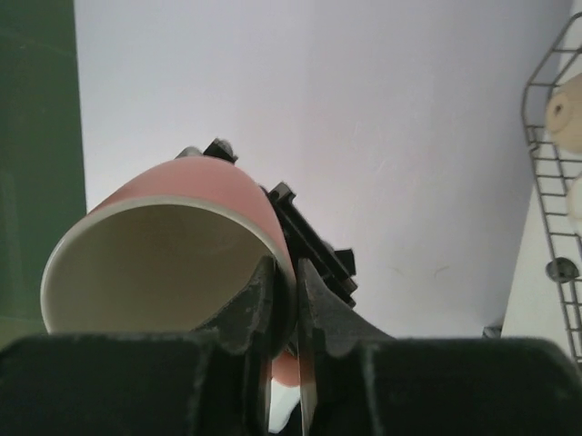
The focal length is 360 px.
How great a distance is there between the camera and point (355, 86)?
0.694m

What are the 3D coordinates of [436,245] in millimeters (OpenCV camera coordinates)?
(303, 59, 750)

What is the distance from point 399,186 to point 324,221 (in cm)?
17.2

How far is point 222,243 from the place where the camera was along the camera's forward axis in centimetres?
19.2

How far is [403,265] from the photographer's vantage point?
2.519 feet

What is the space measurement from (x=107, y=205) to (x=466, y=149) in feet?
2.370

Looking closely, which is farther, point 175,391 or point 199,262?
point 199,262

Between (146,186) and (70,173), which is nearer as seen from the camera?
(146,186)

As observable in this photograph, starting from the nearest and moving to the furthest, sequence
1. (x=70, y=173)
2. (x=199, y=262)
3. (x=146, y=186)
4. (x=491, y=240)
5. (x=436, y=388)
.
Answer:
(x=436, y=388)
(x=146, y=186)
(x=199, y=262)
(x=491, y=240)
(x=70, y=173)

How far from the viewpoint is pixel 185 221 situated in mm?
181

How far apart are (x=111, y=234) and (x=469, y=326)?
0.824 meters

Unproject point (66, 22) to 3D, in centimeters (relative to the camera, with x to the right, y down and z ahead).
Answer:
(-53.1, -45.8, 82.2)

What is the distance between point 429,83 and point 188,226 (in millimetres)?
644

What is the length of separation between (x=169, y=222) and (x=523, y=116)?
2.249 ft

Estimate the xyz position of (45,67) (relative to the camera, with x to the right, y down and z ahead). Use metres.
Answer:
(-0.618, -0.374, 0.872)

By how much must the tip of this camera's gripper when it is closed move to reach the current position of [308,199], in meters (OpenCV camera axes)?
(0.033, -0.056, 0.607)

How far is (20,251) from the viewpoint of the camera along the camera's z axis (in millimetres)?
1045

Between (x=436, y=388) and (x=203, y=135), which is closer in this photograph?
(x=436, y=388)

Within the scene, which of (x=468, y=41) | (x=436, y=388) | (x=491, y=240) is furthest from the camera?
(x=491, y=240)

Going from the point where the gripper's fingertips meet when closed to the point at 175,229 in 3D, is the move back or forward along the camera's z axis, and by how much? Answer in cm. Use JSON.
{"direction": "forward", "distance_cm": 2.8}

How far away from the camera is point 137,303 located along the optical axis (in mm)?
159

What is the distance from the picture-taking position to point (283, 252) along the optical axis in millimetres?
125

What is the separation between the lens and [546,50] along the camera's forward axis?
0.644 meters

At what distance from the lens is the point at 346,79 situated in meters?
0.693

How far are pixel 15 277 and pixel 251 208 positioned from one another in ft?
4.202

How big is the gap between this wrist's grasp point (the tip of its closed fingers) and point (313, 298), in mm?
52

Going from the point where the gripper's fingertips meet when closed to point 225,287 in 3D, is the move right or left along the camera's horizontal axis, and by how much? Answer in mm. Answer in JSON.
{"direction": "left", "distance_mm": 34}
